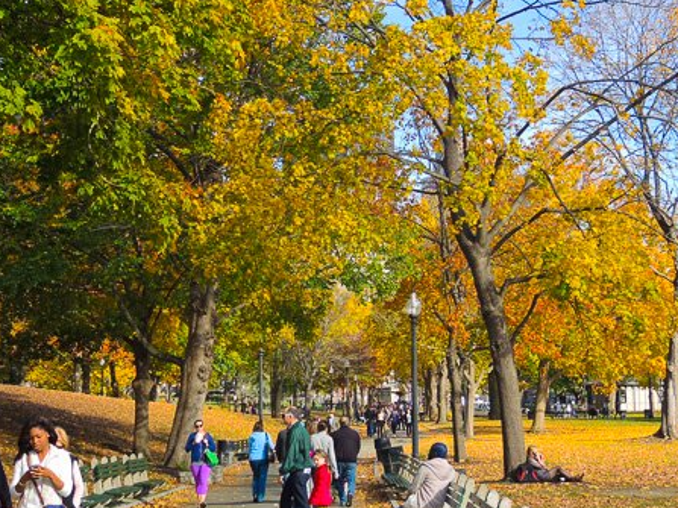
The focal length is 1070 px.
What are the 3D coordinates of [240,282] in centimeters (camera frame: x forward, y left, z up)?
(2316, 212, -62)

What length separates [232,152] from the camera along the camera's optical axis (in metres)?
21.2

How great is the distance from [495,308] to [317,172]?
4558 millimetres

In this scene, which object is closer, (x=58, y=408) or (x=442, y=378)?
(x=58, y=408)

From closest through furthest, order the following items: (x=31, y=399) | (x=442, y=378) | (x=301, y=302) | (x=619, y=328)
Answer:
(x=619, y=328) < (x=301, y=302) < (x=31, y=399) < (x=442, y=378)

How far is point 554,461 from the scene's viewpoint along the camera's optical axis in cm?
3080

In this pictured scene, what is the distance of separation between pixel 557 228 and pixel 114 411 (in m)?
27.1

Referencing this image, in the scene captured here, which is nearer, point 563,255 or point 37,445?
point 37,445

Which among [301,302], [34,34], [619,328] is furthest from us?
[301,302]

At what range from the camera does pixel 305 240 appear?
66.1 feet

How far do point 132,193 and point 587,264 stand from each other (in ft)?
26.1

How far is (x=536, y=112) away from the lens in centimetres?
1857

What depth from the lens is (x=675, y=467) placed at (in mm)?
26328

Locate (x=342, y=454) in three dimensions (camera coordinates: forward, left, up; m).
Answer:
(21.23, -0.07, -3.96)

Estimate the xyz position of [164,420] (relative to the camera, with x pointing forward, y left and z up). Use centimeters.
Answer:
(4843, 781, -748)

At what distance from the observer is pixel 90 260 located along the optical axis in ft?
95.6

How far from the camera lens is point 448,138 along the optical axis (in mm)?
20813

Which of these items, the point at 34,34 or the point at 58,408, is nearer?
the point at 34,34

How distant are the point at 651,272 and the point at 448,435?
32.2 meters

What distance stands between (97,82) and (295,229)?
8887 mm

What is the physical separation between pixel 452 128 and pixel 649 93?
12.0 ft

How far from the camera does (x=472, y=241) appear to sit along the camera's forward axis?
21337mm

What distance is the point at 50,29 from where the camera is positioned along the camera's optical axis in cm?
1258
